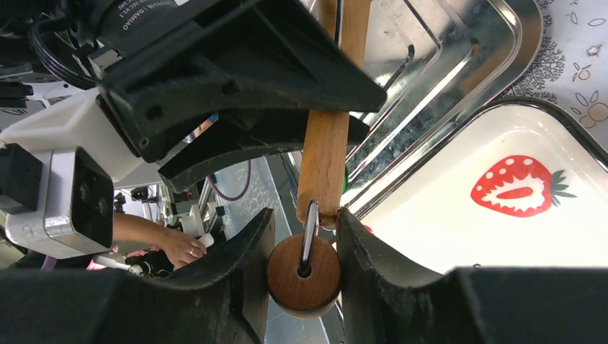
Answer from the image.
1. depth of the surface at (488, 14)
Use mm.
approx. 231 mm
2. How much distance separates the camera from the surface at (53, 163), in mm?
approx. 129 mm
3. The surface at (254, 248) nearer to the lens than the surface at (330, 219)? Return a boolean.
true
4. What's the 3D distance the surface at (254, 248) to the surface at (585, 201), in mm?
approx. 219 mm
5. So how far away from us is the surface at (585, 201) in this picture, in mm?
approx. 195 mm
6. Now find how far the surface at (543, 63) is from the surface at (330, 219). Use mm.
approx. 187 mm
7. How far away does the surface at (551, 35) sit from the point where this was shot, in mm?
approx. 201 mm
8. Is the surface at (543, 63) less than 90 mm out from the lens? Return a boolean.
false
